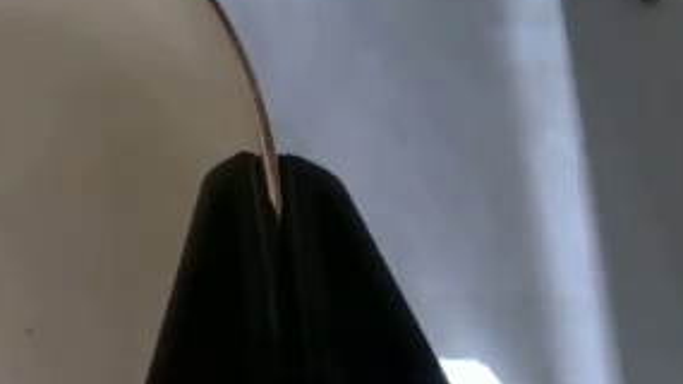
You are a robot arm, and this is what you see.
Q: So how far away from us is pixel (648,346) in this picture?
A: 44.6 centimetres.
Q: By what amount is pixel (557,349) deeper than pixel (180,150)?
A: 51.2 centimetres.
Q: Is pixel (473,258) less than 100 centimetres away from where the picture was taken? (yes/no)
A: Yes.
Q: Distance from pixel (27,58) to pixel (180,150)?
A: 3.6 centimetres.
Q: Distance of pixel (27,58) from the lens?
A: 14.3 centimetres.
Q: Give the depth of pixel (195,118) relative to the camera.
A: 13.6 centimetres.
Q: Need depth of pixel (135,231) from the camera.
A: 14.3 centimetres.
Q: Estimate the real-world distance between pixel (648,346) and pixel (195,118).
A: 37.3 centimetres.
